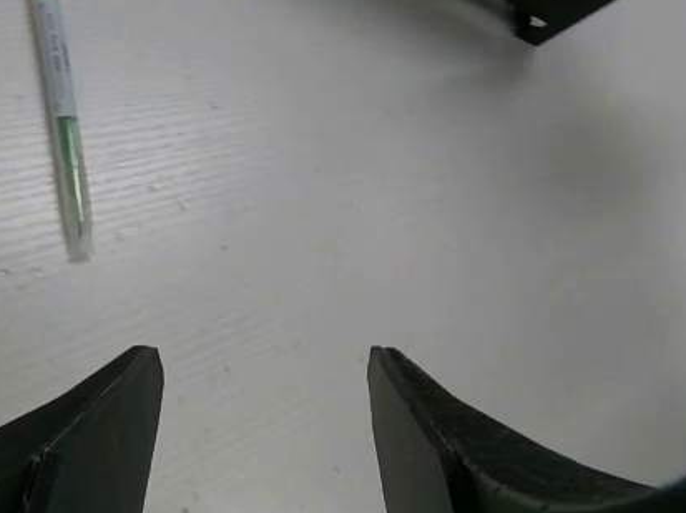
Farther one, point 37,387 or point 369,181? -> point 369,181
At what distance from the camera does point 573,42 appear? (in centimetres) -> 45.8
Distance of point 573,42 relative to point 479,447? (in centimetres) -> 43.0
